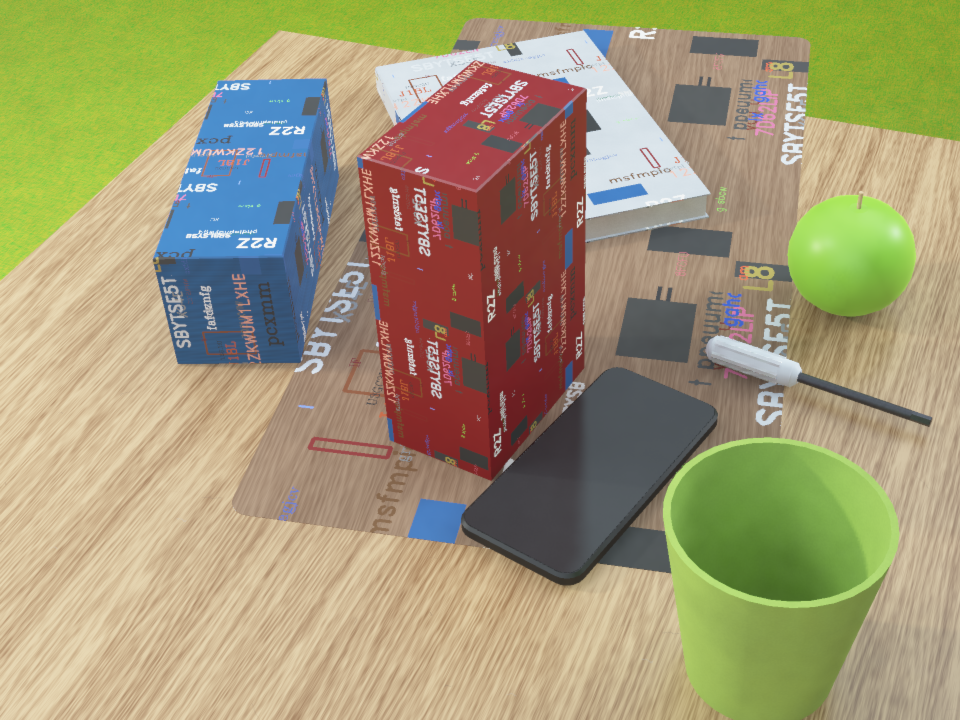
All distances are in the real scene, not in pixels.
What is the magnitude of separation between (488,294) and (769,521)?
0.524 feet

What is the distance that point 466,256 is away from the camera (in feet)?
1.994

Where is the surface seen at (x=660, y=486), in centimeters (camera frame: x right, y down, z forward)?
(8.9, 6.3, 67.9)

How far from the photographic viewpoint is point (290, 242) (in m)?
0.744

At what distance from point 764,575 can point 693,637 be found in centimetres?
6.7

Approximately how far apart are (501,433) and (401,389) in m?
0.055

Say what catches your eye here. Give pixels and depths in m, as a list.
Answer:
- box (478, 262): 0.606 m

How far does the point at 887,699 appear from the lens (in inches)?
23.01

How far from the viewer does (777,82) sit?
99.1cm

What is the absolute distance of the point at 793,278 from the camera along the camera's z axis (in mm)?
774

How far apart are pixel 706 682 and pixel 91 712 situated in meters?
0.265

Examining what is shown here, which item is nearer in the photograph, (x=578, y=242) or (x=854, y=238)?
(x=578, y=242)

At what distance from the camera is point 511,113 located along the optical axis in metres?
0.630

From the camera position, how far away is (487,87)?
0.649 meters

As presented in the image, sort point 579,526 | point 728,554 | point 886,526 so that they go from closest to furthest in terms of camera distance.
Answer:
1. point 886,526
2. point 728,554
3. point 579,526

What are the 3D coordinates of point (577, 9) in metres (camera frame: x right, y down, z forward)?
(0.181, -0.650, 2.546)

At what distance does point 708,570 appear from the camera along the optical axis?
0.601 m

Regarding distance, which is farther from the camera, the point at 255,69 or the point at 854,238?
the point at 255,69
